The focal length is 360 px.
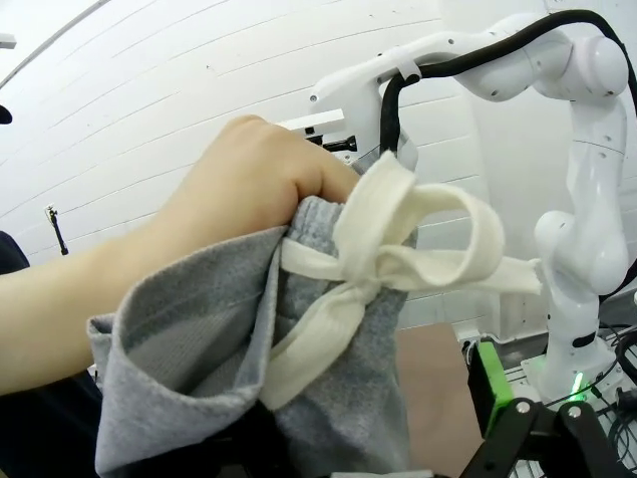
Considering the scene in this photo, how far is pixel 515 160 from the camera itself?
1.478 m

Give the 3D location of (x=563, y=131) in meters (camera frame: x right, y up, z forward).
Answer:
(1.162, 0.515, 1.397)

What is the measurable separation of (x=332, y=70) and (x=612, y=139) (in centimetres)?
125.9

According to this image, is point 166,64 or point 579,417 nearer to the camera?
point 579,417

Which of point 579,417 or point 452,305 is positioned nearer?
point 579,417

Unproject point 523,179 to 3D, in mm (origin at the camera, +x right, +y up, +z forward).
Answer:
(954, 280, 1496)

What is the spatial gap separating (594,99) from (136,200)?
1.962m

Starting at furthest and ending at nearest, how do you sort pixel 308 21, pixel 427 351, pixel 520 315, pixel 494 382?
1. pixel 520 315
2. pixel 308 21
3. pixel 427 351
4. pixel 494 382

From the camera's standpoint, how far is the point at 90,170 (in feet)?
5.779

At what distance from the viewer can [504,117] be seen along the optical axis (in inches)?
56.15

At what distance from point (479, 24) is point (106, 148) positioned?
1.997 meters

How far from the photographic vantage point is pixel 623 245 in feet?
1.427

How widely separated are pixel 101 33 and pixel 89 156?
69.9 centimetres

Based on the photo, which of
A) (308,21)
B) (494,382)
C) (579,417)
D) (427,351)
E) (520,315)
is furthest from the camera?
(520,315)

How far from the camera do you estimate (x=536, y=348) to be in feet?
5.250

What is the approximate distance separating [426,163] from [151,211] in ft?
4.590

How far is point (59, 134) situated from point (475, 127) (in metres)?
2.249

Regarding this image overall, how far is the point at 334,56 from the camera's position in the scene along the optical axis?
4.880 ft

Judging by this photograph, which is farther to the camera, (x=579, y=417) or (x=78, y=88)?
(x=78, y=88)

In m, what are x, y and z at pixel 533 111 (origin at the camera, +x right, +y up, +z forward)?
(0.985, 0.584, 1.395)

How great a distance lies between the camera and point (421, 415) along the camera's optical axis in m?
0.560

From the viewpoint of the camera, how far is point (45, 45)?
4.974 ft

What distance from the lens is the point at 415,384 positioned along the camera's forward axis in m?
0.643
